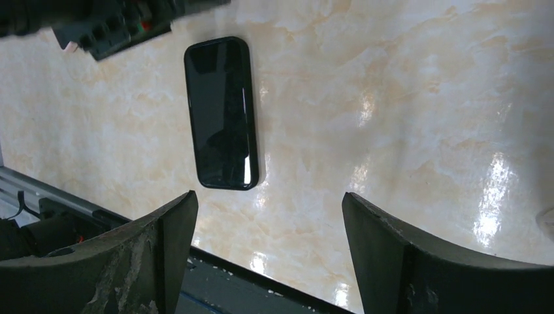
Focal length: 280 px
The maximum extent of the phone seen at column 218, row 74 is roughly 15.1 cm.
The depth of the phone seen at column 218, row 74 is 28.1 cm.
